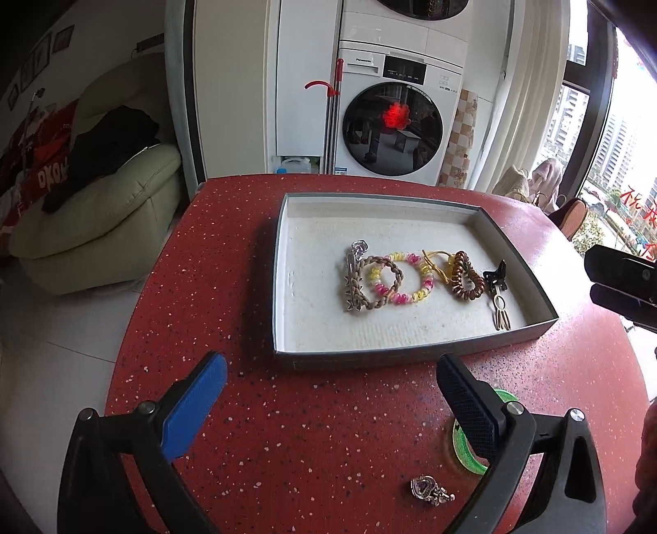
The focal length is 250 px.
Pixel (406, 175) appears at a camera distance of 121.4 centimetres.
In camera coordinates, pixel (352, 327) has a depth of 21.6 centimetres.
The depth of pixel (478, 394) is 7.2 centimetres.
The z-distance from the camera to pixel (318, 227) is 30.8 centimetres.
